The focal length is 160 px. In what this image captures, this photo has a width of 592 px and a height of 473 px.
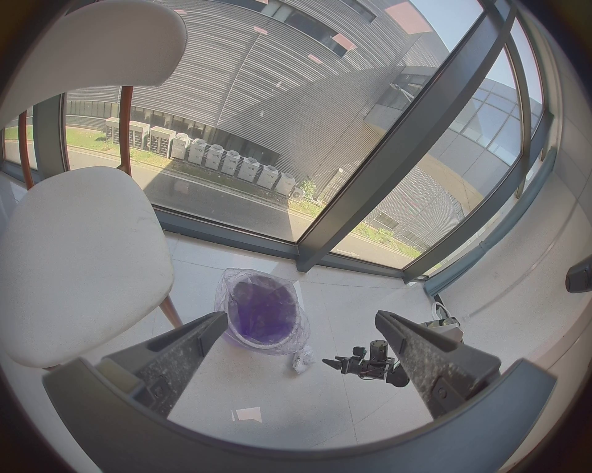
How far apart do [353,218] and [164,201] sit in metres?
0.830

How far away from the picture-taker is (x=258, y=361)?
0.489 meters

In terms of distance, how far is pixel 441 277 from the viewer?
152.5cm

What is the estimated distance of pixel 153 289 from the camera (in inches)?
5.83

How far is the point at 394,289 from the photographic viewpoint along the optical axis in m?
1.306

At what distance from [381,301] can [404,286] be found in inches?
24.49

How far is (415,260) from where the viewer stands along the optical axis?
1392mm

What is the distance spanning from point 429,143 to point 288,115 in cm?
47.4

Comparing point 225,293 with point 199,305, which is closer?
point 225,293

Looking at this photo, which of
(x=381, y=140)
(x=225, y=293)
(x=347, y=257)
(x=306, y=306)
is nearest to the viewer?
(x=225, y=293)

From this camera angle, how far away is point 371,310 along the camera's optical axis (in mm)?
959

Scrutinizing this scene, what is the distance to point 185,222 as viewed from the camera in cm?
63.7

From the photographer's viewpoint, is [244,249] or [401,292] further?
[401,292]

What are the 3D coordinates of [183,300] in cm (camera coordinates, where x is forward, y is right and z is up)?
(49.2, -40.9, -23.3)

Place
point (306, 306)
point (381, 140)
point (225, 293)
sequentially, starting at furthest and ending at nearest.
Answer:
point (306, 306) → point (381, 140) → point (225, 293)

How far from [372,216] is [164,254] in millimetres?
927

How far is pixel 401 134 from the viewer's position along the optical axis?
431 millimetres

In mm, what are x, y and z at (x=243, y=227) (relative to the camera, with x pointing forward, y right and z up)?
(770, -255, 47)

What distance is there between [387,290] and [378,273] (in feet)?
0.539

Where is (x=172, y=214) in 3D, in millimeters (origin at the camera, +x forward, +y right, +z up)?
(621, -561, 104)

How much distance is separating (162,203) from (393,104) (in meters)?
1.032

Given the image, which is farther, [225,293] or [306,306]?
[306,306]

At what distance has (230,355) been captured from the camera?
457 mm
